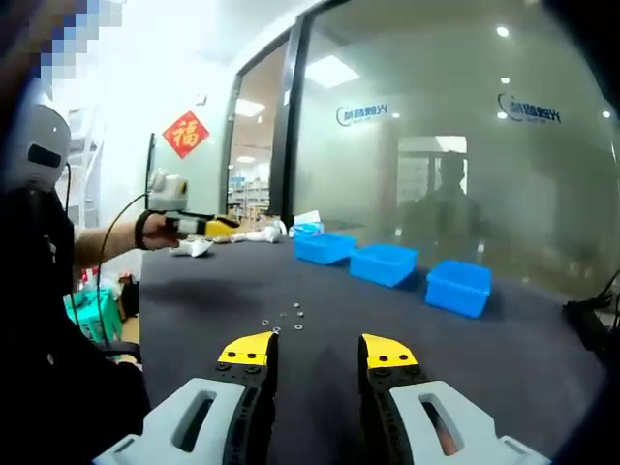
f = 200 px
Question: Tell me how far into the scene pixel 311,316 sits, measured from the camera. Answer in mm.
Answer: About 282 millimetres from the camera.

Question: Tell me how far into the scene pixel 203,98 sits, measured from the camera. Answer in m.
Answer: I'd say 1.320 metres.

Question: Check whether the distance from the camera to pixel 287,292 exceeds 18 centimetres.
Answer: yes

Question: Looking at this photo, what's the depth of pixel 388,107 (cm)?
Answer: Approximately 60.4 centimetres.

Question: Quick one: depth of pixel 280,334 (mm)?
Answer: 234 millimetres.

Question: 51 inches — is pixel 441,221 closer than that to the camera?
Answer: yes

